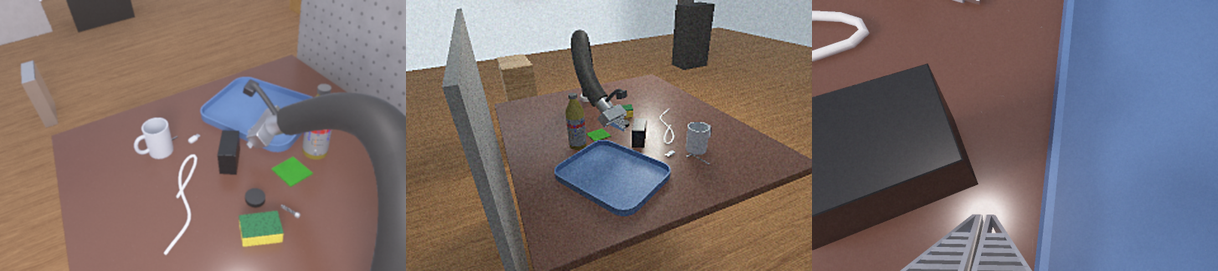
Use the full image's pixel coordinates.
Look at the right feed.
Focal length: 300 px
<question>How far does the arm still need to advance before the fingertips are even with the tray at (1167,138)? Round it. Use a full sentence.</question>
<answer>The gripper's remaining advance to be level with the tray at (1167,138) is 10 centimeters.</answer>
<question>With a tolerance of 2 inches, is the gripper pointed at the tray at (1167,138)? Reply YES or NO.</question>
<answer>NO</answer>
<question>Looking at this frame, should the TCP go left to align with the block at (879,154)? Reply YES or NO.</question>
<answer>YES</answer>
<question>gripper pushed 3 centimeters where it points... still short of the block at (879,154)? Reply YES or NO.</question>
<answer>NO</answer>
